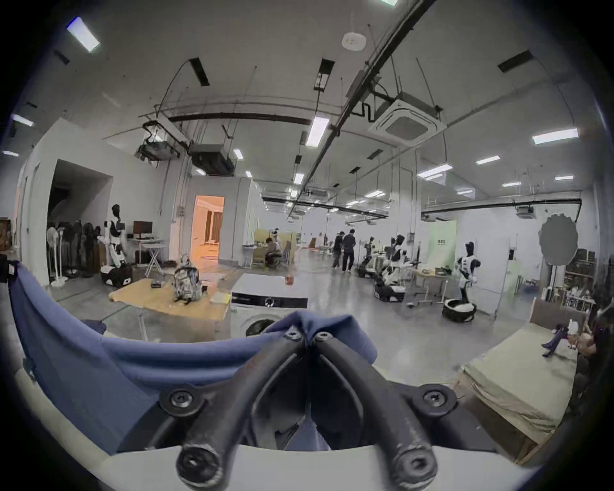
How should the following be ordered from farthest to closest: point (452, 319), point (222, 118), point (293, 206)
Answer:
1. point (293, 206)
2. point (222, 118)
3. point (452, 319)

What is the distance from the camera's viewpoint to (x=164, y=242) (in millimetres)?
4663

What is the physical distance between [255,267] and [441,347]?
18.582 feet

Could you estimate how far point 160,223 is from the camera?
15.163 feet

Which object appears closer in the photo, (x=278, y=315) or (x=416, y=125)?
(x=278, y=315)

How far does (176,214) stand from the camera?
4.98 m

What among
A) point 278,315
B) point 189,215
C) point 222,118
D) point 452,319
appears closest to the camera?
point 278,315

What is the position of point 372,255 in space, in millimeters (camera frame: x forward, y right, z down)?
(6457, 2432, 372)

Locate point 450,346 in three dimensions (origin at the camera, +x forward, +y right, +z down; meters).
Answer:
(1.824, 2.097, 1.470)

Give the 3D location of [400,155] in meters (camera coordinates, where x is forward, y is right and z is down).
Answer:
(4.951, 3.054, -2.944)

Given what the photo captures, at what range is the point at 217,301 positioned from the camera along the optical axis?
1.24m

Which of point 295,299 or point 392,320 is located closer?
point 295,299

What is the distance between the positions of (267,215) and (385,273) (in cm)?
546.3

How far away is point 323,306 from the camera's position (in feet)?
11.53

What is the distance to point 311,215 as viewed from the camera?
7622 millimetres

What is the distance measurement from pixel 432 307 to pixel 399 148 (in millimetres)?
5767

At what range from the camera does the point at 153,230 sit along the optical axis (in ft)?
14.92

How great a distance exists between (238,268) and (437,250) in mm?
5968

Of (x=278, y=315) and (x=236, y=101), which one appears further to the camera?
(x=236, y=101)

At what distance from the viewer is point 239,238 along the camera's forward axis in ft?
19.57

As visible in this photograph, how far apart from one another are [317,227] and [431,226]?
4.50m

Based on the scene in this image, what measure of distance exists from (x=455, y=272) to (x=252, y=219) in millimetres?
6824

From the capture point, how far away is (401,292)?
3.75 metres
